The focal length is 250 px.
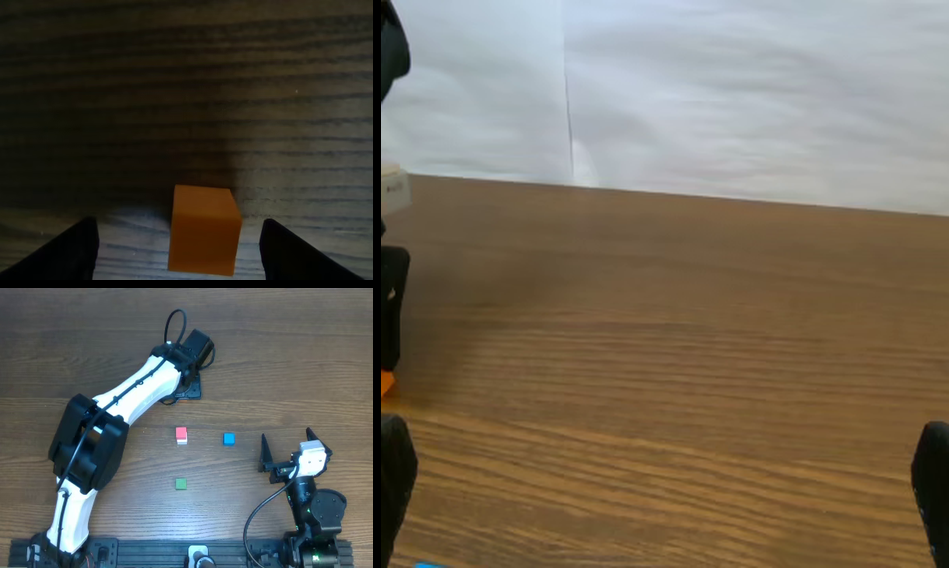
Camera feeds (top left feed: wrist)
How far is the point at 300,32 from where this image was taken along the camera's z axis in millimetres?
104

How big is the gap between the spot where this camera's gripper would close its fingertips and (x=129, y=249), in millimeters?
40

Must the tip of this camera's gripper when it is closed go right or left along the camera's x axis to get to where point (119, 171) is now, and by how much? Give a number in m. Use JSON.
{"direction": "left", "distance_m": 0.027}

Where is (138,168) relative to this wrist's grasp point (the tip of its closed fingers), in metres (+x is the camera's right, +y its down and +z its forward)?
(-0.019, -0.023, 0.018)

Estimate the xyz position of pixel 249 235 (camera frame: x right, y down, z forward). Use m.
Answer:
(0.030, 0.046, 0.123)

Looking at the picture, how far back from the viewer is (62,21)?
101mm

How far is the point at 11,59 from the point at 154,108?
6.4 centimetres

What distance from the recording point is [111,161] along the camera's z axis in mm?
113

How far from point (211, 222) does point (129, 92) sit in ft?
0.205

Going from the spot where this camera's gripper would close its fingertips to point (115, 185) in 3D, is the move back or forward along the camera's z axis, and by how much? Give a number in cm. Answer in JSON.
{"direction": "forward", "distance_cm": 2.0}

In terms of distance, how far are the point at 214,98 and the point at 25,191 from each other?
0.098 m

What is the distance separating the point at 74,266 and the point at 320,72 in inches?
4.70

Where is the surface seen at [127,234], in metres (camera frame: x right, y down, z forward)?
(-0.029, 0.046, 0.121)

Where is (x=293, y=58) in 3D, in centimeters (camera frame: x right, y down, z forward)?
(4.5, -3.4, 10.6)

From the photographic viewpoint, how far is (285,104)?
0.110 metres

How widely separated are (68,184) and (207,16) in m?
0.096

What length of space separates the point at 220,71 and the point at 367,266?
12.2cm

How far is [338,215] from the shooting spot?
0.401 ft

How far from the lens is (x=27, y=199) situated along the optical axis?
0.116 meters

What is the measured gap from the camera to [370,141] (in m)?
0.115

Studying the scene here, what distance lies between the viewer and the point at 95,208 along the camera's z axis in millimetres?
118

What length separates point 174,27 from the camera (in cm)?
10.3

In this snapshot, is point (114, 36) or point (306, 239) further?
point (306, 239)
